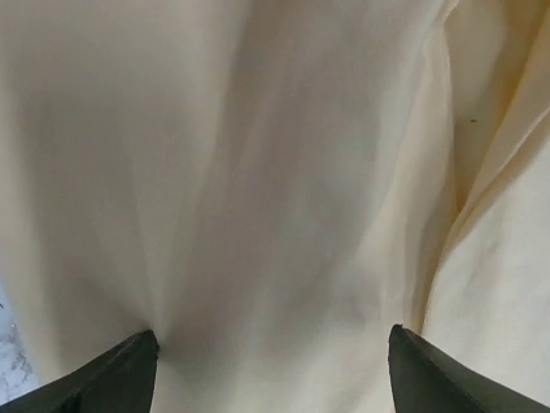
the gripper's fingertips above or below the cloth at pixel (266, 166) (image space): Below.
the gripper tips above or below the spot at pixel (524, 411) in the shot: Above.
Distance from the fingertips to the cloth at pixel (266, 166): 52 millimeters.
